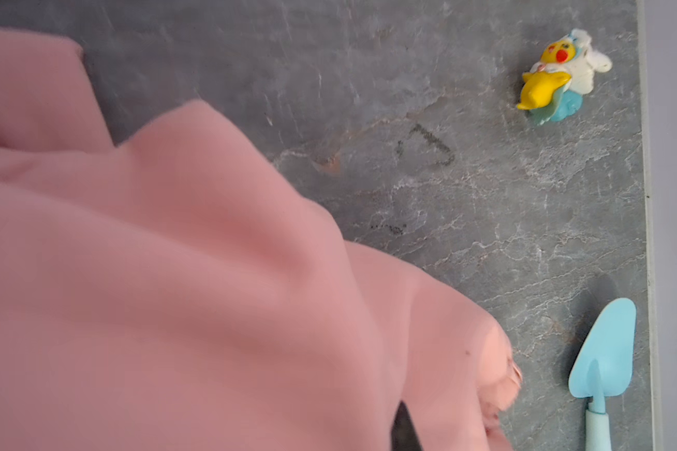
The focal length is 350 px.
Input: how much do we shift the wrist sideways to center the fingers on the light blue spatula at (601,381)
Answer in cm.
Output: right by 20
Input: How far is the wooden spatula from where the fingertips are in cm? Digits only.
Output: not in the image
